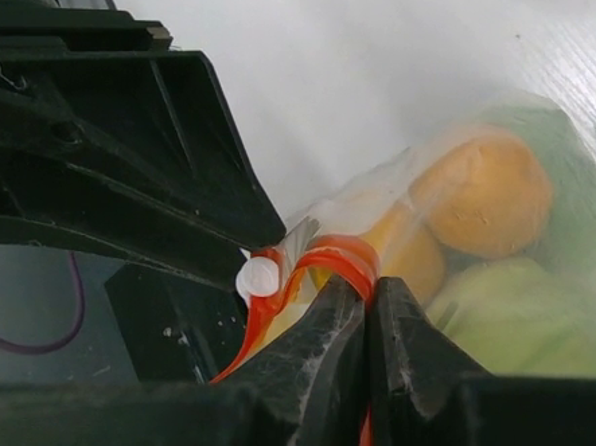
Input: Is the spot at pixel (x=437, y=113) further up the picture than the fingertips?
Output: yes
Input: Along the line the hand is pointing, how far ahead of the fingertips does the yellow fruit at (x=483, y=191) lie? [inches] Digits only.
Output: 3.0
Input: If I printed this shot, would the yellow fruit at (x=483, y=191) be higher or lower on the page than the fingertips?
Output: higher
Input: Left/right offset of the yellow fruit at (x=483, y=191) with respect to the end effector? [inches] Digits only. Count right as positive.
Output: 1.8
